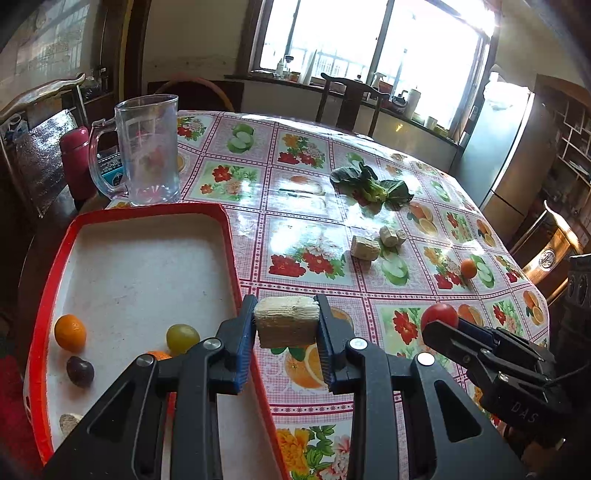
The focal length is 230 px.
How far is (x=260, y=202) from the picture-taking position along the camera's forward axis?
0.33 meters

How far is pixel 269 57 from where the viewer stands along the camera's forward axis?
4.171ft

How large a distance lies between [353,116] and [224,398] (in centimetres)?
154.1

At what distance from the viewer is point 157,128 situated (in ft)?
0.67

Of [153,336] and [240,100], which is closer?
[153,336]

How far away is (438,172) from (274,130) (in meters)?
0.50

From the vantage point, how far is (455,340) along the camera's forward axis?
102 mm

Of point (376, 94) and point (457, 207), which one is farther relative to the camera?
point (376, 94)

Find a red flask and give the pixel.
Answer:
[76,163]

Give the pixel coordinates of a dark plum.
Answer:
(79, 371)

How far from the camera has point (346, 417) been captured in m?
0.14

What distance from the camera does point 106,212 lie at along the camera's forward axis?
215 mm

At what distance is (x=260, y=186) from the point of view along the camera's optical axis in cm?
35.6

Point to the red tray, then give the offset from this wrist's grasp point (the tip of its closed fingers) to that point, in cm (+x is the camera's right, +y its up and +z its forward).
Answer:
(154,271), offset (-13.5, 0.5, 7.8)

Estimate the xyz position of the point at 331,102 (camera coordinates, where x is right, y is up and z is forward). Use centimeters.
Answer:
(31.0, 91.9, 126.7)

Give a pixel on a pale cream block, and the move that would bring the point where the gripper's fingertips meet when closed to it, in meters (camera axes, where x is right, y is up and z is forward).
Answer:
(286, 321), offset (0.001, -0.002, -0.029)

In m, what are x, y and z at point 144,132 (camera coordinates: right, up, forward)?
(-0.157, 0.123, 0.198)

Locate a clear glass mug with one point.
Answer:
(148, 148)

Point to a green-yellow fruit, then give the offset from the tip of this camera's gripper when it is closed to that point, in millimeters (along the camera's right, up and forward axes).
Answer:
[182, 338], offset (-78, -39, 20)

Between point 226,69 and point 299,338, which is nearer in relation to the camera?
point 299,338

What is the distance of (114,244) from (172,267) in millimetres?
88

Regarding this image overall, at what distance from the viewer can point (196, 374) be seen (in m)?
0.06

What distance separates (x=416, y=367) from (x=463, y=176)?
75.12 inches
